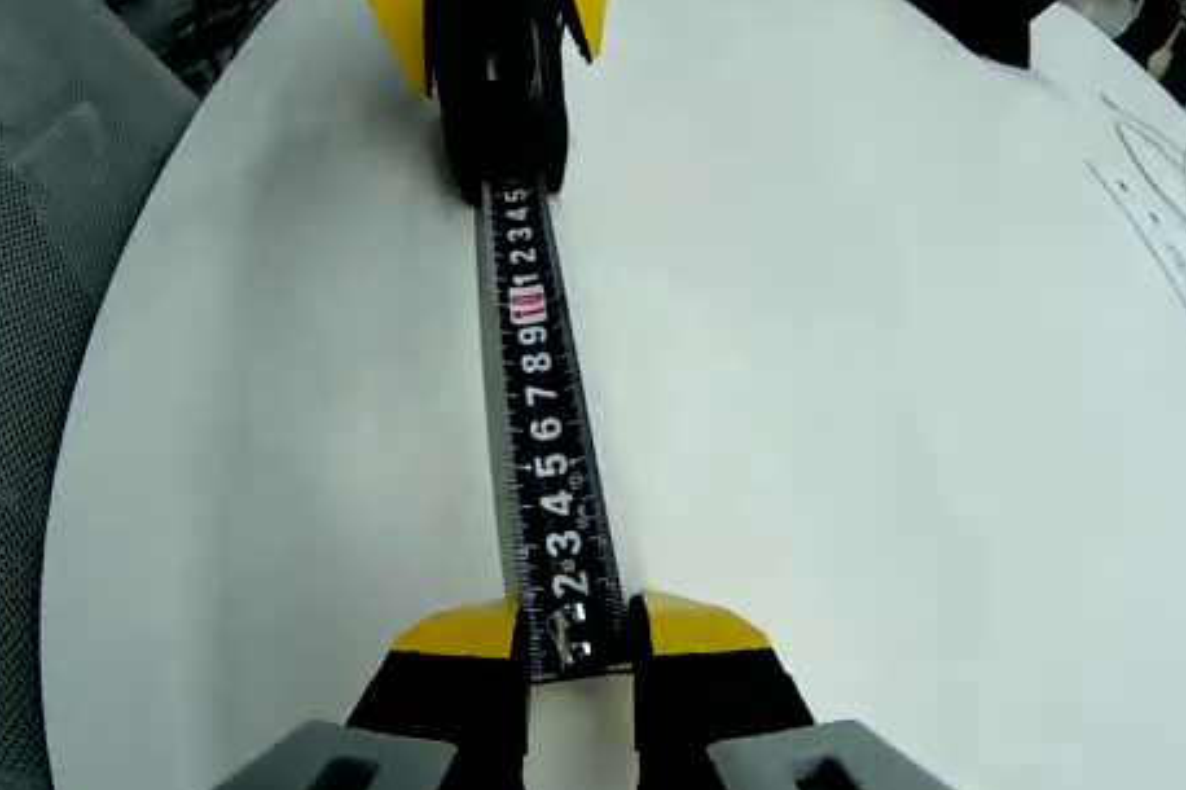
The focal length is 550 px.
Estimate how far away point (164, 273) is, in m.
0.196
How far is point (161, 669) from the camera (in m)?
0.109
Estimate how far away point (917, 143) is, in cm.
22.3
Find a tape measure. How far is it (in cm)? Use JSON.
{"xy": [570, 589], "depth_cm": 11.7}
